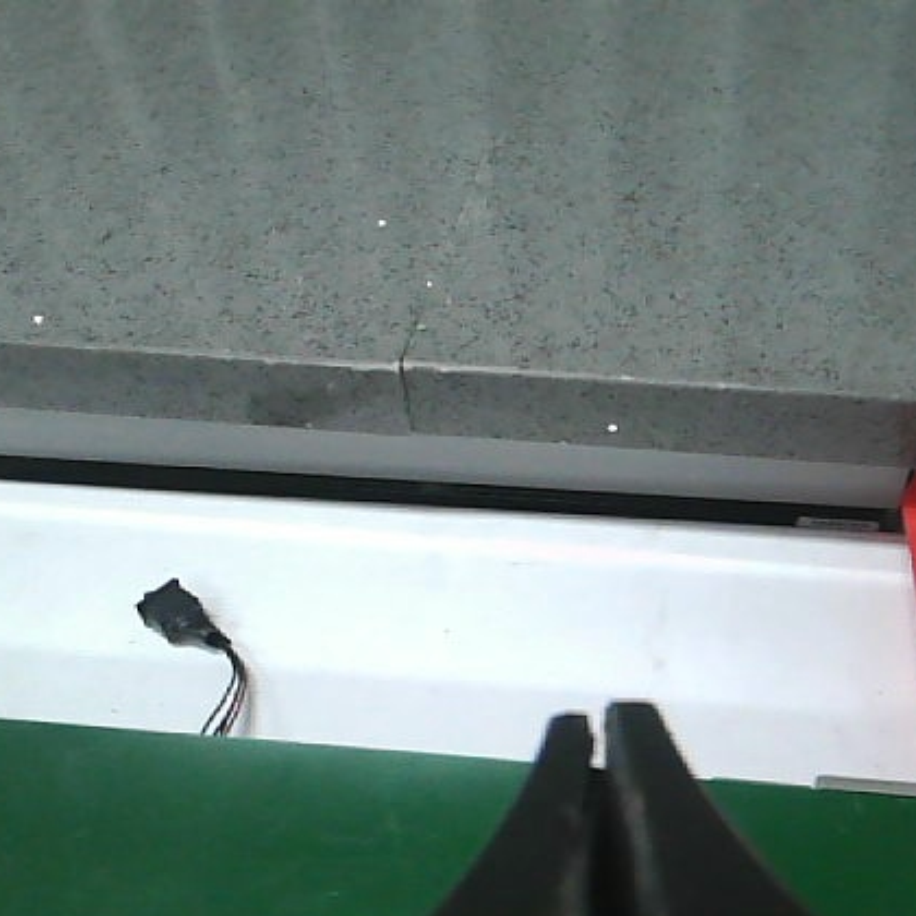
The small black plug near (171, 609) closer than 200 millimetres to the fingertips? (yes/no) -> No.
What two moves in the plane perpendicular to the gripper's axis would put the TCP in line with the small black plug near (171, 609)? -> Left 187 millimetres and down 139 millimetres.
